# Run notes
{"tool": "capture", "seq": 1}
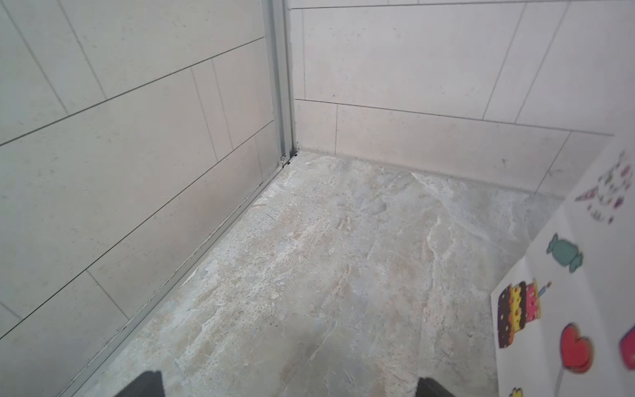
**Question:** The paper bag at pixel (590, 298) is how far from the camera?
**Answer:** 161 millimeters

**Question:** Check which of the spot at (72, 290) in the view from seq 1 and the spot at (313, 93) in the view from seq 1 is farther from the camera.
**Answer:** the spot at (313, 93) in the view from seq 1

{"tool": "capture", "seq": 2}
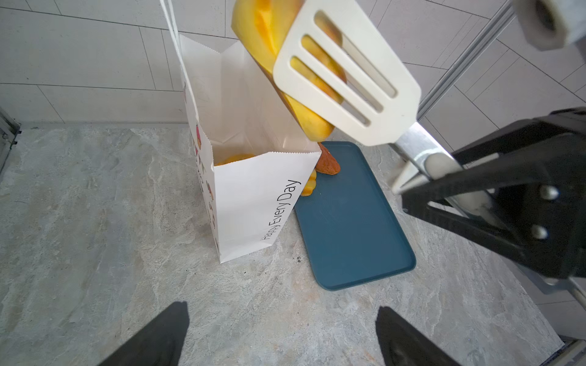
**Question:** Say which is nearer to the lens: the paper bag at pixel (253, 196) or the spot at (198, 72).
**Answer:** the paper bag at pixel (253, 196)

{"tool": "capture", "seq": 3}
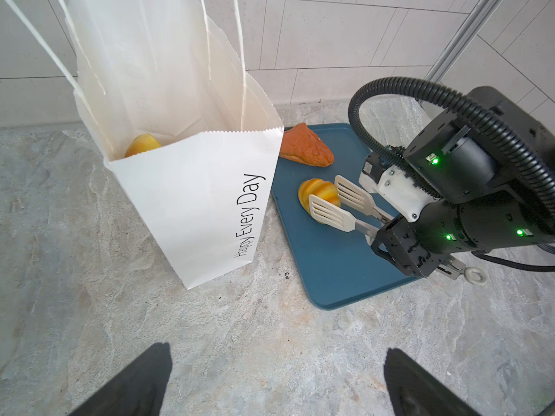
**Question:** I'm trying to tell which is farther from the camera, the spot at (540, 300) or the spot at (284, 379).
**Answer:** the spot at (540, 300)

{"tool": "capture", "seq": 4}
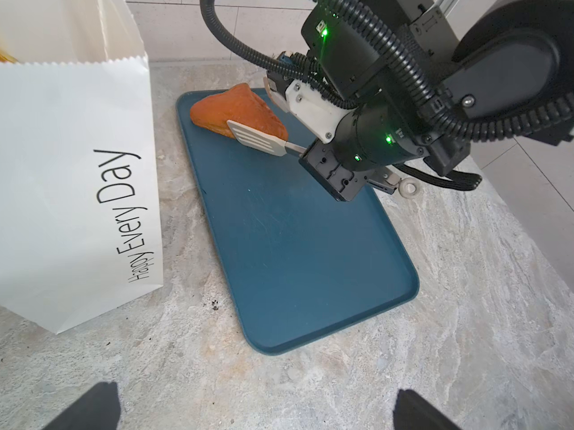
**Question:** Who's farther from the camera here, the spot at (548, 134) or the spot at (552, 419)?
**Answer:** the spot at (552, 419)

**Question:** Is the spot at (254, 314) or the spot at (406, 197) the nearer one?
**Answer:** the spot at (254, 314)

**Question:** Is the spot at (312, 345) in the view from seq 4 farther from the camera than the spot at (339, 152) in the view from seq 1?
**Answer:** no

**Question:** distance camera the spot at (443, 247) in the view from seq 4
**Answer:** 514 millimeters

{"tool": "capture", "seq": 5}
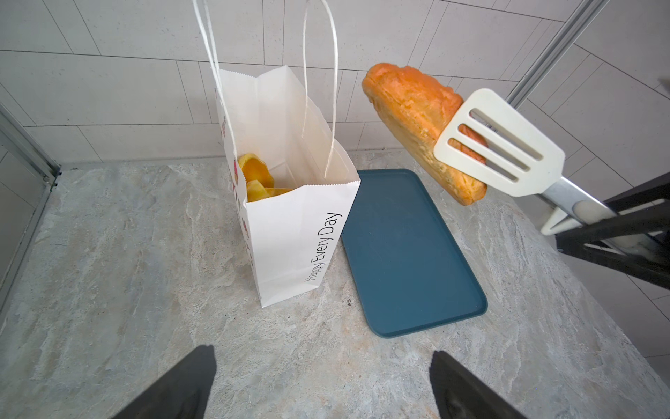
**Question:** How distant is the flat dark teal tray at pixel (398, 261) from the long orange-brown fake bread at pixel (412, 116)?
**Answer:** 372 millimeters

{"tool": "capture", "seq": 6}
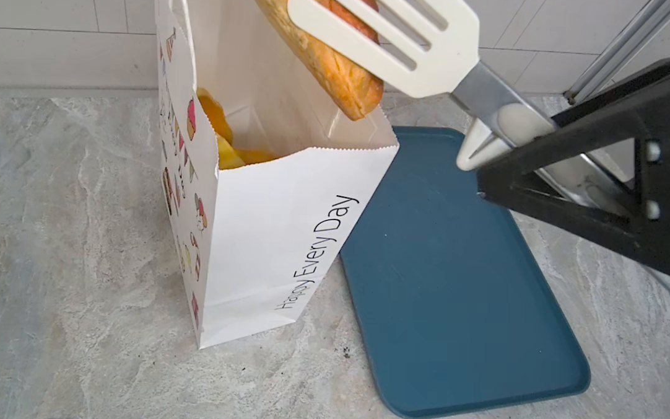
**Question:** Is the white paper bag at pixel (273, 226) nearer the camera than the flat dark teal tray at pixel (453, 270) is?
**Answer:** yes

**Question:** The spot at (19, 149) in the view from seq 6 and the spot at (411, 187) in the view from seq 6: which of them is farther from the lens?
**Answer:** the spot at (411, 187) in the view from seq 6

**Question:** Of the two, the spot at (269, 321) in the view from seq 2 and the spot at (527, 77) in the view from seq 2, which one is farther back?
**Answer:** the spot at (527, 77) in the view from seq 2

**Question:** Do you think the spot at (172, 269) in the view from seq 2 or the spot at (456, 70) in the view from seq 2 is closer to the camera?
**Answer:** the spot at (172, 269) in the view from seq 2

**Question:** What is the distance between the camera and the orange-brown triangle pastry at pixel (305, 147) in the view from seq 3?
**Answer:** 489 millimeters

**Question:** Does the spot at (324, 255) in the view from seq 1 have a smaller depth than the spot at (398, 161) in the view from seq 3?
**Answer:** no

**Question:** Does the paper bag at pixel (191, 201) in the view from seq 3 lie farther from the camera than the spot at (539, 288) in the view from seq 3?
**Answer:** no

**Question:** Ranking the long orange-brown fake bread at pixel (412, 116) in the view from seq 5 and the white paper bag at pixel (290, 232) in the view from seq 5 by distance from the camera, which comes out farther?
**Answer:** the white paper bag

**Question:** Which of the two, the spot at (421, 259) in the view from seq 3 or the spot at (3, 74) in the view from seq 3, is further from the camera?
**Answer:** the spot at (3, 74) in the view from seq 3

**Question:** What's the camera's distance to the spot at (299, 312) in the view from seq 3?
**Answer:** 371 millimeters

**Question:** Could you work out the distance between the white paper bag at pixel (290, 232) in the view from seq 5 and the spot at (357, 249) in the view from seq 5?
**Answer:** 273 millimeters

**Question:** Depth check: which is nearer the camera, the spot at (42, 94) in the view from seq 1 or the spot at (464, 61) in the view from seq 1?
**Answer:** the spot at (42, 94) in the view from seq 1

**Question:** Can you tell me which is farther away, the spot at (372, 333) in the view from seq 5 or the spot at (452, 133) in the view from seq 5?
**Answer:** the spot at (372, 333) in the view from seq 5

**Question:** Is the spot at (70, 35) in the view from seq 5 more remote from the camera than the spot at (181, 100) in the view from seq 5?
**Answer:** no

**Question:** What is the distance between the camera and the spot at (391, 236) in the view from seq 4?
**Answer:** 476 millimeters

